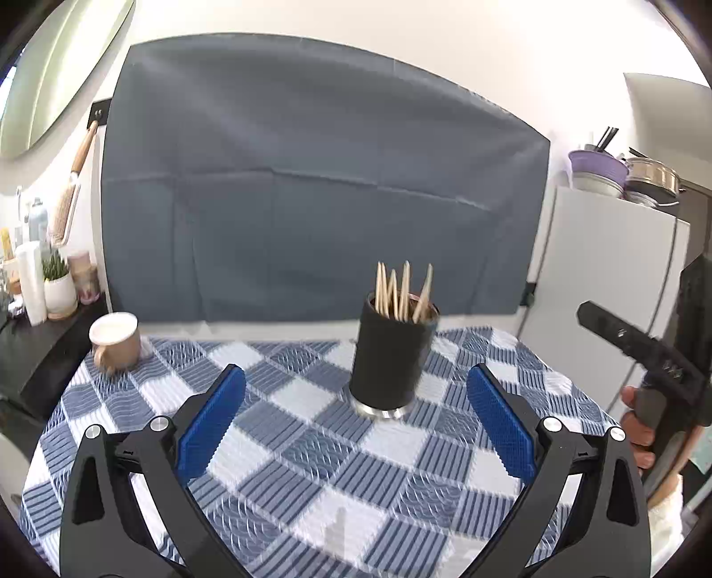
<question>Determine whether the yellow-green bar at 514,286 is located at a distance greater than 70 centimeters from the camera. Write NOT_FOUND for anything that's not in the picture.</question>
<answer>NOT_FOUND</answer>
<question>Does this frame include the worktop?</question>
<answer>Yes.</answer>
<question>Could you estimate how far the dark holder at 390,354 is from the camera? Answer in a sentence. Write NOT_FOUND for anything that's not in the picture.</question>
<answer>I'd estimate 33.7 centimeters.</answer>
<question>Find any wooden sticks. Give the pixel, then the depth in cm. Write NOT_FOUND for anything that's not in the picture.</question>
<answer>405,293, 40.4 centimeters</answer>
